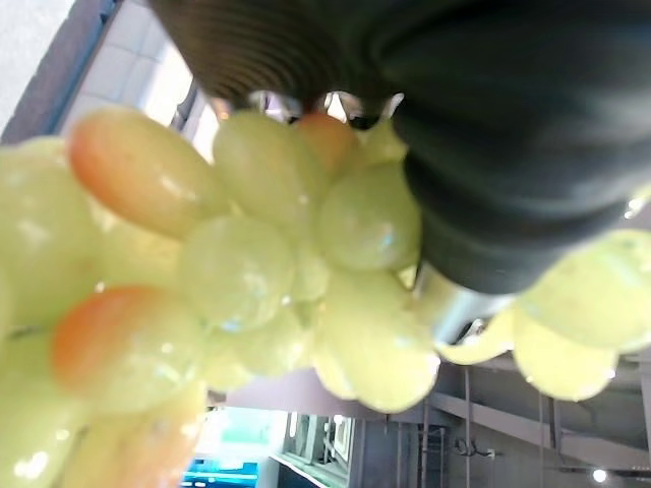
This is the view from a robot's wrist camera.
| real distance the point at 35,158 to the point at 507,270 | 4.2 inches |
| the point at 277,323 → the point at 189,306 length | 1.0 inches |
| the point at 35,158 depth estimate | 2.9 inches |
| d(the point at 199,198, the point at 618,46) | 3.1 inches |
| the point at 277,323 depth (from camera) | 3.6 inches |
